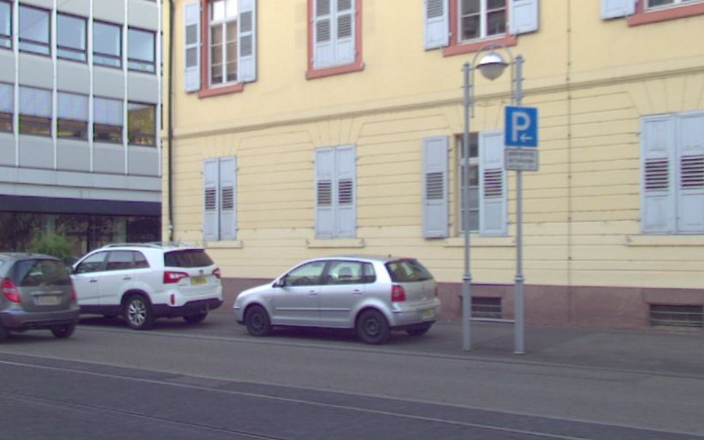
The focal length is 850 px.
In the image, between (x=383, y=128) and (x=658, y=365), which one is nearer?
(x=658, y=365)

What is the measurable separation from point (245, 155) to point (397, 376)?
10948 millimetres

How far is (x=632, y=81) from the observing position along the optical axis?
621 inches

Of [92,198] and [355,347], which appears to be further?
[92,198]

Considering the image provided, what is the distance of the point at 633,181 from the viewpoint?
51.6ft

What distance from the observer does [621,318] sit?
620 inches

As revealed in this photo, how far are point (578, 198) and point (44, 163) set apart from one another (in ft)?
78.2

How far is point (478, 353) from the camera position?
43.2ft

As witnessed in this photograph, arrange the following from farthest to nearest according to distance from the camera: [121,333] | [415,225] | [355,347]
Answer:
[415,225] > [121,333] > [355,347]

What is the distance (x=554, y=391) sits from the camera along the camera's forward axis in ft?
31.8

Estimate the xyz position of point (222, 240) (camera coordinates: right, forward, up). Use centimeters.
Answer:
(-324, 2103, -51)

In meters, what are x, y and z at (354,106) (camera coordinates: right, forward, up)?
(0.01, 18.91, 2.41)

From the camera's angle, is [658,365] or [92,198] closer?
[658,365]

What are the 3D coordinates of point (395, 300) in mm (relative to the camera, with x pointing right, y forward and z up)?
(671, 13849, -1256)

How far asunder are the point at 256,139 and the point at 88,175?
16.9m

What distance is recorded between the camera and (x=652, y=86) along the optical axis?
51.2ft

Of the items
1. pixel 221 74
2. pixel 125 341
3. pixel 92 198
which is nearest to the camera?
pixel 125 341

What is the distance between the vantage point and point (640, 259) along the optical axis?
15635 mm

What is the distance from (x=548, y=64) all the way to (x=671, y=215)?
349cm

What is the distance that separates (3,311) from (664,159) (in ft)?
38.0

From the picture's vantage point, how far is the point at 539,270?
54.5 feet

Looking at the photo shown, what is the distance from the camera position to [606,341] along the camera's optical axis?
14.3 meters

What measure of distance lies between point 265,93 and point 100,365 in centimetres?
1066
